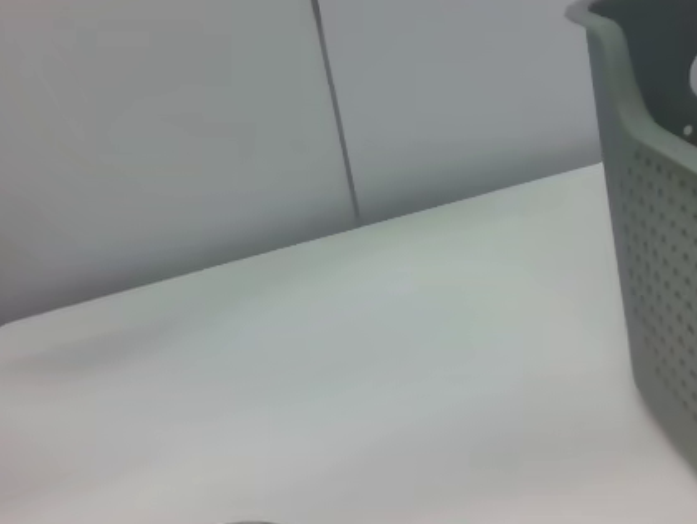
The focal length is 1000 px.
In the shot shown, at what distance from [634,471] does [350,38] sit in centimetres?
42.5

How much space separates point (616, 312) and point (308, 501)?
0.22 metres

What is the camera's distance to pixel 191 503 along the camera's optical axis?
500 mm

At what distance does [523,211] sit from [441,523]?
0.35 meters

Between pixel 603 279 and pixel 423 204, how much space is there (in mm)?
228

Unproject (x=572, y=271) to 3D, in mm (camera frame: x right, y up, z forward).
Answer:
(143, -6, 649)

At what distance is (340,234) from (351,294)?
114 mm

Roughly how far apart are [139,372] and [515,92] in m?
0.38

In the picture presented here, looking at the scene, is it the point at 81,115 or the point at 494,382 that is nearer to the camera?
the point at 494,382

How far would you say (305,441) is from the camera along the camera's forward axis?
53.0 cm

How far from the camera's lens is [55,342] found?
2.322 feet

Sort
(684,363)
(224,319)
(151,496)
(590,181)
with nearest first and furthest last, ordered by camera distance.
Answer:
(684,363)
(151,496)
(224,319)
(590,181)

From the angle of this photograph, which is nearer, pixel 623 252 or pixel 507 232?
pixel 623 252

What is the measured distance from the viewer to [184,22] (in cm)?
73.5

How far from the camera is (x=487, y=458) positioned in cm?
48.6

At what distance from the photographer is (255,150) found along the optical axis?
0.78m

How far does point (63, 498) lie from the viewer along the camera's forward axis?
52.7 centimetres

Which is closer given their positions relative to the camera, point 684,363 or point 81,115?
point 684,363

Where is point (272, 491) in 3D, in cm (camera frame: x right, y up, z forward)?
(-3.7, -11.2, 49.6)

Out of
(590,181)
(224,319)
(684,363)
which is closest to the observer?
(684,363)

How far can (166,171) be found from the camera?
773mm

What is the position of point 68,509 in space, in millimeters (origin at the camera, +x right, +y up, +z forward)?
(-143, -126, 516)

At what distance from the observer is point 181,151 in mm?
771
